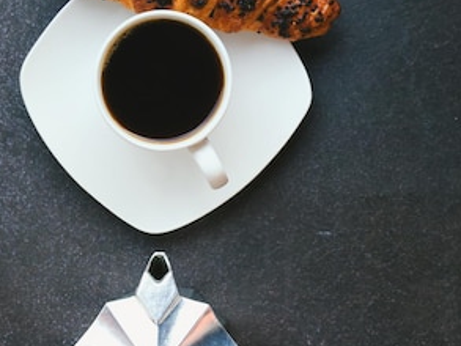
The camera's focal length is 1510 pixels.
If I'm looking through this camera, how far away is the white square plate at pixel (137,167) (cm)? No need to be exact. Digits only.

80

Determine whether the white coffee cup at pixel (167,85) is positioned at a distance of less than 52cm from the camera. Return a boolean.

False

Can you tell how far the spot at (154,32) is from the camera (cm)? No need to be exact. Digits only.

75

Compute the norm of the vector from the white coffee cup at pixel (167,85) to the spot at (458,310). Use cm. No need to be exact. Digits only.

20

